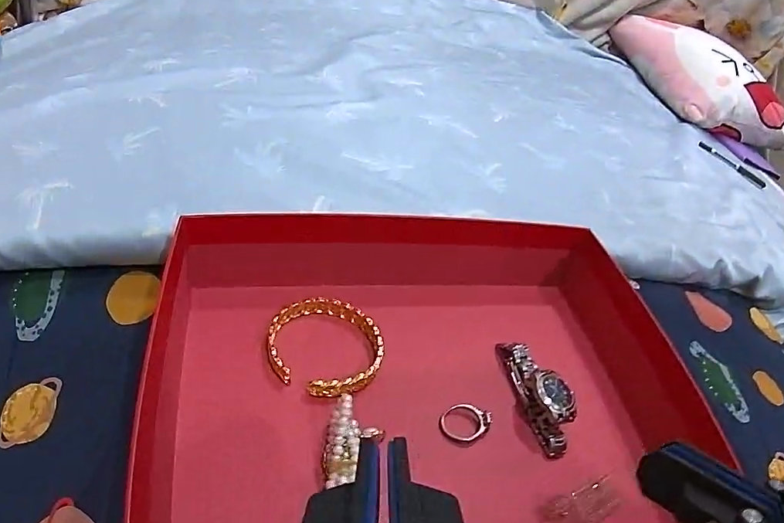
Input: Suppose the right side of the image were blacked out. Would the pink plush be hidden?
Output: yes
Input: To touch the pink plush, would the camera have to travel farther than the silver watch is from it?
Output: yes
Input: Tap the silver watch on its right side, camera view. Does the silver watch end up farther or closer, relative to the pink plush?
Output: farther
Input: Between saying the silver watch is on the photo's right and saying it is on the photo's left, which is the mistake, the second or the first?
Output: the second
